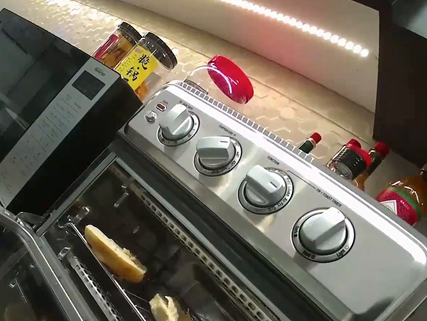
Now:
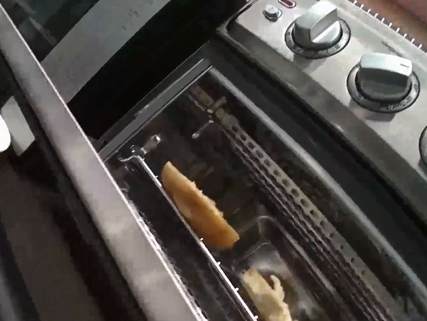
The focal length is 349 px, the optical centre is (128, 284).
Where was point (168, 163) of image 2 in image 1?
[89, 226]
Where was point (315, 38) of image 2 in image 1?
[173, 132]
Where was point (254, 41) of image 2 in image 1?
[140, 138]
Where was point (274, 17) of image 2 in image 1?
[152, 119]
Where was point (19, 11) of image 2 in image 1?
out of view
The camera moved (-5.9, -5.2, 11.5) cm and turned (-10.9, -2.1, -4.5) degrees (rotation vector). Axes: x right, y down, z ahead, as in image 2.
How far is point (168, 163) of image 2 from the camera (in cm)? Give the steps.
Same point in image 1: (89, 226)
Lens distortion: small
Without the rotation = (89, 226) rotated by (10.9, 2.1, 4.5) degrees = (108, 152)
Disparity in x = 108 - 168 = -60 px
Pixels from centre = 108 - 128 = -20 px
Depth = (focal length * move right - pixels from centre * move ahead) / disparity = (349 * (-5.9) - (-20) * 11.5) / (-60) = (-2059.1 - (-230)) / (-60) = -1829.1 / (-60) = 30.5 cm
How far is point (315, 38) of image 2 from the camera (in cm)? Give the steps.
Same point in image 1: (173, 132)
Lens distortion: too large to triangulate
Estimated depth ~ 23.5 cm
